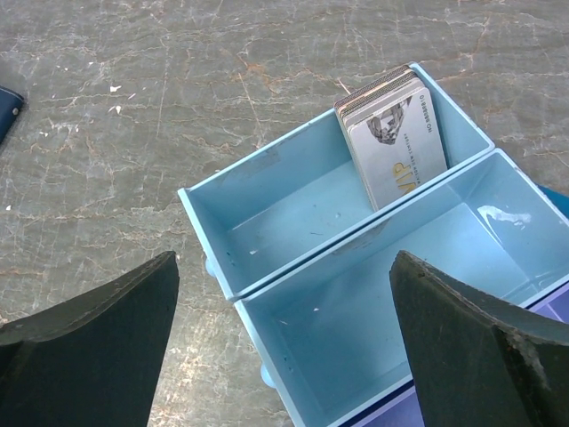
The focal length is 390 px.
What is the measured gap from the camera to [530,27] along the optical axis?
1.042ft

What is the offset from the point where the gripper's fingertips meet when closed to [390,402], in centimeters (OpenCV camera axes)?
(4.8, 6.9, 2.3)

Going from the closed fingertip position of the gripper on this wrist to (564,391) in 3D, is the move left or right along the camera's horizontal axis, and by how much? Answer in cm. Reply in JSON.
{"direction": "right", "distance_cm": 4.2}

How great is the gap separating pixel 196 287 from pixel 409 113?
0.188 meters

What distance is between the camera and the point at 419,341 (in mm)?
117

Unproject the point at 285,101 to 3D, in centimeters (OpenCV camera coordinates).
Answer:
(0.1, -9.5, 32.9)

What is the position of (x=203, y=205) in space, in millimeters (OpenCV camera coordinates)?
(-51, -5, 244)

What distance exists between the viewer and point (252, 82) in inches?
13.45

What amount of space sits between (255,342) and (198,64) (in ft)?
0.895

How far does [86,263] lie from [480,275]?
0.291 metres

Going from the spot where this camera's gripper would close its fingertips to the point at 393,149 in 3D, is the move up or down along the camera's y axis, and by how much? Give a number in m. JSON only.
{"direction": "up", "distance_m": 0.056}

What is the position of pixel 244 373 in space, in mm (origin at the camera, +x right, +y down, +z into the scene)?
(-27, 108, 258)

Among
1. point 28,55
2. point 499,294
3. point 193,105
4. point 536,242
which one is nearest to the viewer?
point 536,242

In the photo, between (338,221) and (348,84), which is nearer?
(338,221)

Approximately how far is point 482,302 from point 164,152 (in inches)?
11.46

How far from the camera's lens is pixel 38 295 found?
11.89 inches

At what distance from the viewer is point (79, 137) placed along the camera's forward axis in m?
0.351

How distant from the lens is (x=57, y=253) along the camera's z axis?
31.2 centimetres

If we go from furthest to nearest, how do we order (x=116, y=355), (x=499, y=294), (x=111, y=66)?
(x=111, y=66) → (x=499, y=294) → (x=116, y=355)

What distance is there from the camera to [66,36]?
0.400 m

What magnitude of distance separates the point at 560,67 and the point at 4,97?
0.489 meters

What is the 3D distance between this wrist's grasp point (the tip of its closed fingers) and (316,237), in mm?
131

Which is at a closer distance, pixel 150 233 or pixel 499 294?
pixel 499 294

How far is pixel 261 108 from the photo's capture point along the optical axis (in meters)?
0.331

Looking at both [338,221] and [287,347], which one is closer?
[287,347]

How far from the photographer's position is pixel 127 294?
0.334ft

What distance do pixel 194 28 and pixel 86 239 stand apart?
22.4cm
